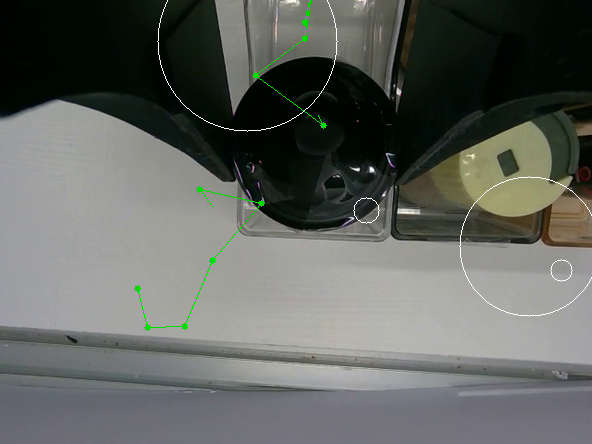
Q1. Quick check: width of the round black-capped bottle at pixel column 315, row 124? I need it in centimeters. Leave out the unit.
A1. 5.7

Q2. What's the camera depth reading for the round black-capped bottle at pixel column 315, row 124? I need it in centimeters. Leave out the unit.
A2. 11.9

